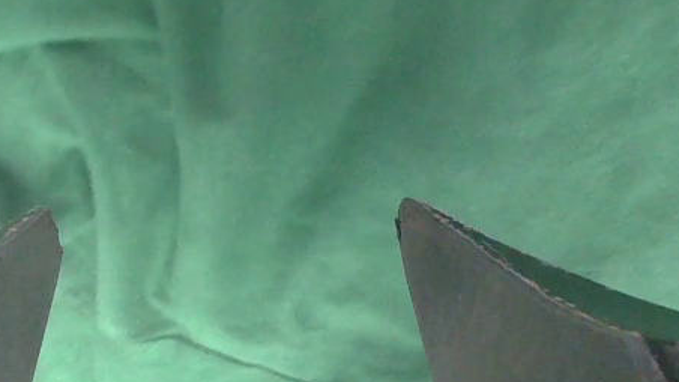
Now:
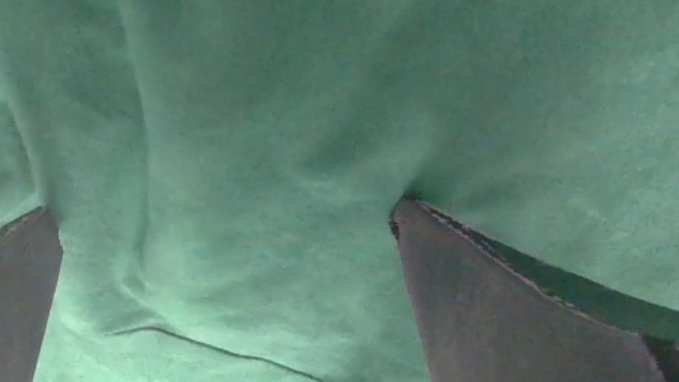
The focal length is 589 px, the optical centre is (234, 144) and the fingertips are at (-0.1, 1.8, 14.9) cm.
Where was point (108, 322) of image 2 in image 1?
[137, 331]
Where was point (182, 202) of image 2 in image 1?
[204, 224]
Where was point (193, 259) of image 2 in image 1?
[210, 274]
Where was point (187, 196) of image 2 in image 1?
[207, 219]
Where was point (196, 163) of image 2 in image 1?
[215, 192]
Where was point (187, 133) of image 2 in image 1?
[209, 169]
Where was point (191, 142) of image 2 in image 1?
[212, 176]
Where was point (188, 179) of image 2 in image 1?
[209, 205]
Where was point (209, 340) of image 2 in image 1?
[220, 348]
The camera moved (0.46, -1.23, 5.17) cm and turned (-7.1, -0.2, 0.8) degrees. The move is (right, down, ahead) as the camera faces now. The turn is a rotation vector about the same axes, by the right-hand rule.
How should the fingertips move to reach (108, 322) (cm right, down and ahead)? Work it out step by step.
Same point in image 1: (137, 331)
Lens distortion: small
With the camera's turn undone = (137, 331) rotated by (7.1, 0.2, -0.8) degrees = (144, 254)
Parallax in y = 254 - 322 = -68 px
Pixels from centre = 254 - 144 = 110 px
Depth = (focal length × move down - pixels from centre × move ahead) / parallax = (589 × (-1.23) - 110 × 5.17) / (-68) = (-724.47 - 568.7) / (-68) = -1293.17 / (-68) = 19.0 cm
Right of the camera = (x - centre x) × depth / focal length = (108 - 234) × 19.0 / 589 = -4.1 cm
Down from the camera = (y - centre y) × depth / focal length = (322 - 144) × 19.0 / 589 = 5.7 cm
From the fingertips = (right, down, depth) - fingertips = (-4.1, 5.7, 19.0) - (-0.1, 1.8, 14.9) = (-4.0, 3.9, 4.1) cm
Between the fingers? no
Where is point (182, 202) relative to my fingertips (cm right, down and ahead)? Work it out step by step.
Same point in image 1: (204, 224)
Lens distortion: small
With the camera's turn undone = (204, 224) rotated by (7.1, 0.2, -0.8) degrees = (207, 151)
Parallax in y = 151 - 202 = -51 px
Pixels from centre = 151 - 144 = 7 px
Depth = (focal length × move down - pixels from centre × move ahead) / parallax = (589 × (-1.23) - 7 × 5.17) / (-51) = (-724.47 - 36.19) / (-51) = -760.66 / (-51) = 14.9 cm
Right of the camera = (x - centre x) × depth / focal length = (182 - 234) × 14.9 / 589 = -1.3 cm
Down from the camera = (y - centre y) × depth / focal length = (202 - 144) × 14.9 / 589 = 1.5 cm
From the fingertips = (right, down, depth) - fingertips = (-1.3, 1.5, 14.9) - (-0.1, 1.8, 14.9) = (-1.2, -0.3, 0.0) cm
Between the fingers? yes
